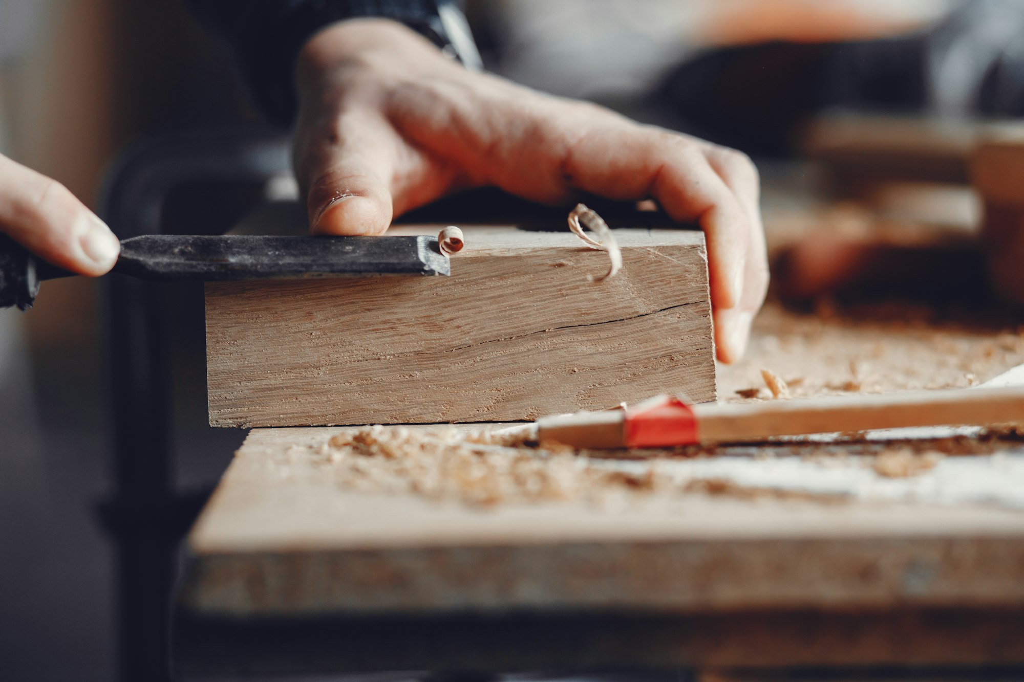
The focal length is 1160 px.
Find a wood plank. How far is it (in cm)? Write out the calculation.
Position in the image: (465, 337)
Endpoints: (207, 361), (706, 308)
Size in pixels = √((706 - 207)² + (361 - 308)²) = 502 px
True size ≈ 14.8 cm
Distance = focal length · true size / size in pixels = 1160 · 14.8 / 502 = 34.2 cm
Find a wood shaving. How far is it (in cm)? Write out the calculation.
Position in the image: (599, 244)
Endpoints: (576, 204), (617, 272)
Size in pixels = √((617 - 576)² + (272 - 204)²) = 79 px
True size ≈ 2.3 cm
Distance = focal length · true size / size in pixels = 1160 · 2.3 / 79 = 33.8 cm
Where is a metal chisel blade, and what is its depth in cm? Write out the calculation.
Position in the image: (274, 256)
Endpoints: (41, 278), (446, 256)
Size in pixels = √((446 - 41)² + (278 - 256)²) = 406 px
True size ≈ 11.3 cm
Distance = focal length · true size / size in pixels = 1160 · 11.3 / 406 = 32.3 cm
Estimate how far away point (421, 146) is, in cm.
41.6
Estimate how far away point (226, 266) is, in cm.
32.0
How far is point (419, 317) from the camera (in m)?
0.34
